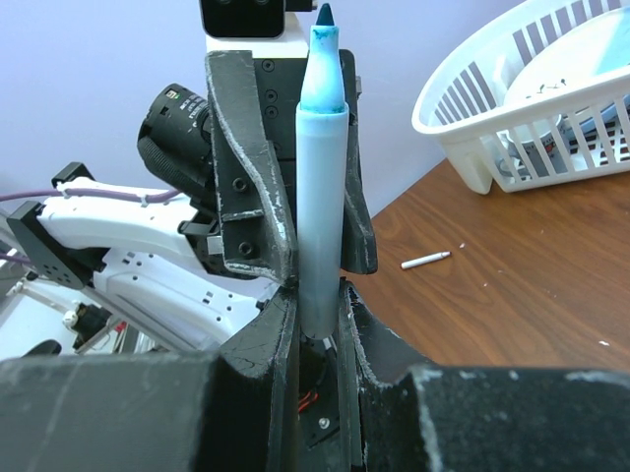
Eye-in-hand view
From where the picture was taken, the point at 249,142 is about 0.151 meters away.
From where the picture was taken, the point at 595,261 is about 0.437 meters away.
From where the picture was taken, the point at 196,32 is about 0.572 meters away.
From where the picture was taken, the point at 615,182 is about 0.488 meters away.
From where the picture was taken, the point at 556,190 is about 0.538 meters away.
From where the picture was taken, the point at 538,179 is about 0.532 meters away.
